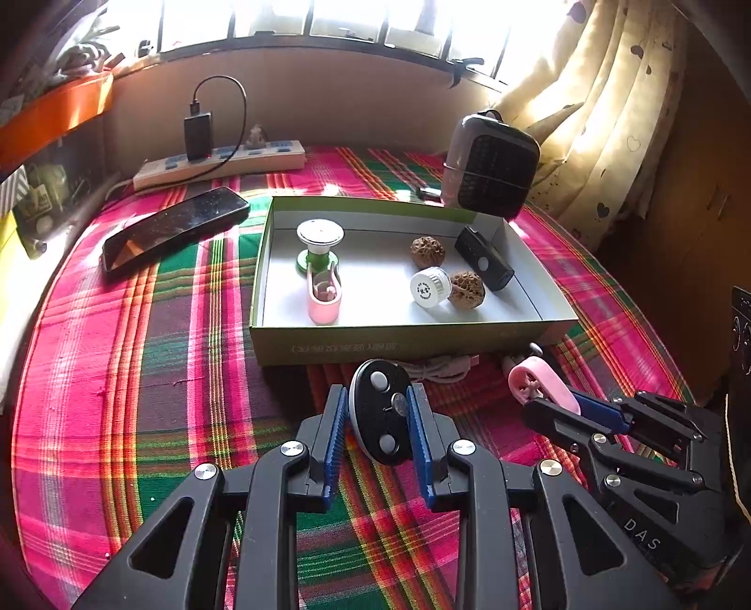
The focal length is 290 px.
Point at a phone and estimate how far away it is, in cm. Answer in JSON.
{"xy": [173, 227], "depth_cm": 21.6}
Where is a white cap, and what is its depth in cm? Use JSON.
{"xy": [430, 286], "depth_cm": 20.1}
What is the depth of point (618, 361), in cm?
22.8
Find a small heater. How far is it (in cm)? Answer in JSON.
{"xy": [490, 170], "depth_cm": 28.5}
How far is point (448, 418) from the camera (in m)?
0.096
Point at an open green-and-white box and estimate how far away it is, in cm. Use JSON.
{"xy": [402, 339], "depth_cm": 16.3}
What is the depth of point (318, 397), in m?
0.157
